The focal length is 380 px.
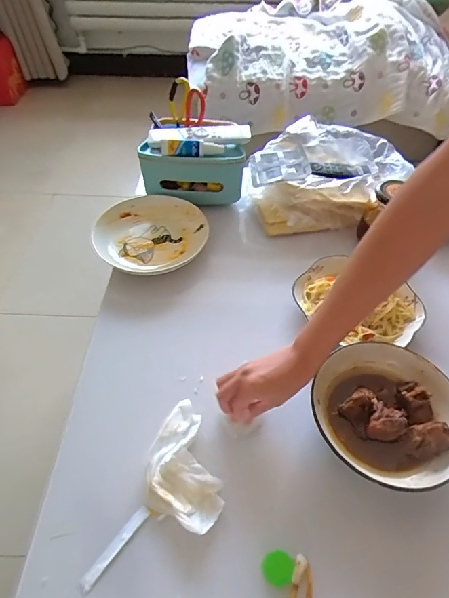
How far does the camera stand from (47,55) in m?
1.956

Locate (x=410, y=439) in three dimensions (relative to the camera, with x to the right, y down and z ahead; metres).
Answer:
(0.225, 0.170, 0.464)

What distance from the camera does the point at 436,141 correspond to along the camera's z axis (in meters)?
1.239

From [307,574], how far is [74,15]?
228.8cm

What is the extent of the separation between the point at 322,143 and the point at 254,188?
172 millimetres

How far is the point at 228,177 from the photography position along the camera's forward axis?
74.0 centimetres

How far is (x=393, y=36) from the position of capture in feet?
3.766

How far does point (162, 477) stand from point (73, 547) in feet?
0.384

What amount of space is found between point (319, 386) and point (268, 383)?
102 mm

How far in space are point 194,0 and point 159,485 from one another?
2125mm

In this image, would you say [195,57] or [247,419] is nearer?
[247,419]

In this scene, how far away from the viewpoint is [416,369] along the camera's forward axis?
1.714 ft

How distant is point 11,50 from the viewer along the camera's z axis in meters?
1.859

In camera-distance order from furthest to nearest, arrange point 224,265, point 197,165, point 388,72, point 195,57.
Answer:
point 195,57 → point 388,72 → point 224,265 → point 197,165

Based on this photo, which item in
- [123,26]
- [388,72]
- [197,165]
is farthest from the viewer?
[123,26]

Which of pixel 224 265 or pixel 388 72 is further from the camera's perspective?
pixel 388 72

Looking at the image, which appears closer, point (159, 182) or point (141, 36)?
point (159, 182)

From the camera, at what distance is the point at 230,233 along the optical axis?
80.3 centimetres

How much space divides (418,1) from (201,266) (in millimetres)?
1227

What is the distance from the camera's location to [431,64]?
1.174 metres

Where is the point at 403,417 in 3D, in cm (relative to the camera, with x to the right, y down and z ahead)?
(22.6, 15.0, 48.2)

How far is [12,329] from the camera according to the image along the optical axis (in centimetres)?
109.6

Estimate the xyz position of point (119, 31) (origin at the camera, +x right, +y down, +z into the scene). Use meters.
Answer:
(-0.509, -1.291, 1.849)
